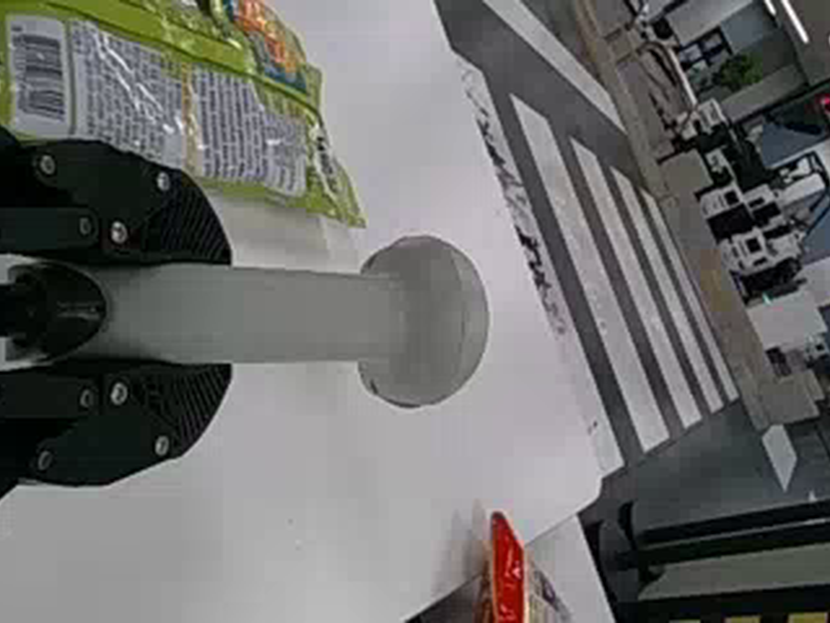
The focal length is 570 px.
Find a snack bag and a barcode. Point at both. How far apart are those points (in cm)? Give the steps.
Snack bag: pixel (164, 79), depth ~ 26.8 cm
Barcode: pixel (37, 50), depth ~ 22.7 cm
Offset across the image ~ 3.4 cm
Depth offset = 26.8 - 22.7 = 4.1 cm
Distance = sqrt(offset across the image**2 + depth offset**2) = sqrt(3.4**2 + 4.1**2) = 5.3 cm
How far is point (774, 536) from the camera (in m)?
1.82
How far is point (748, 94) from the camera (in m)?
12.74
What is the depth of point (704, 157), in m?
8.02
